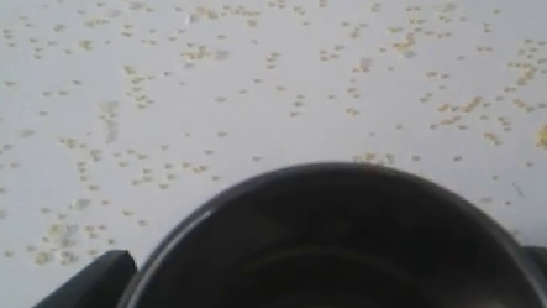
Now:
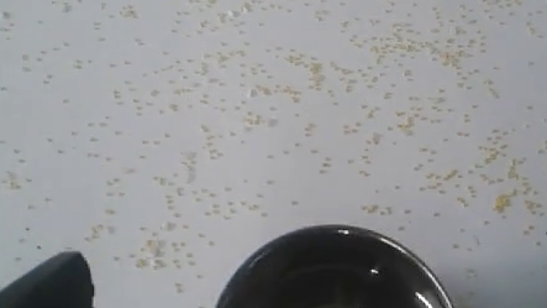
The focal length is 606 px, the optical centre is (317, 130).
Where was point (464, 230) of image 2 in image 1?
[498, 177]
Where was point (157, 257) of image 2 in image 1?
[65, 248]
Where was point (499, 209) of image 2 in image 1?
[545, 145]
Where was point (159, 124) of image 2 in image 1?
[66, 68]
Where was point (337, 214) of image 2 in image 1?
hidden
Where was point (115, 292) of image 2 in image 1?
[5, 303]
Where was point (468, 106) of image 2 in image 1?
[487, 13]
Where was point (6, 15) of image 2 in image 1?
out of view
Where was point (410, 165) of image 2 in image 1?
[414, 95]
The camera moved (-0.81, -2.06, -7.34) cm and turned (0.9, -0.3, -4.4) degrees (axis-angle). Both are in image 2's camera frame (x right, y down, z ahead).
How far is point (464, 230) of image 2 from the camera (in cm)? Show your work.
In image 1: (498, 177)
Lens distortion: small
Without the rotation = (498, 177) rotated by (-0.9, 0.3, 4.4) degrees = (497, 201)
Parallax in x = 497 - 464 = 33 px
Pixels from centre = 497 - 317 = 180 px
Depth = (focal length * move right - pixels from centre * move ahead) / parallax = (606 * (-0.81) - 180 * (-7.34)) / 33 = (-490.86 - (-1321.2)) / 33 = 830.34 / 33 = 25.2 cm
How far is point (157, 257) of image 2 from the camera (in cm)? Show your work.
In image 1: (65, 248)
Lens distortion: small
Without the rotation = (65, 248) rotated by (-0.9, 0.3, 4.4) degrees = (59, 238)
Parallax in x = 59 - 157 = -98 px
Pixels from centre = 59 - 317 = -258 px
Depth = (focal length * move right - pixels from centre * move ahead) / parallax = (606 * (-0.81) - (-258) * (-7.34)) / (-98) = (-490.86 - 1893.72) / (-98) = -2384.58 / (-98) = 24.3 cm
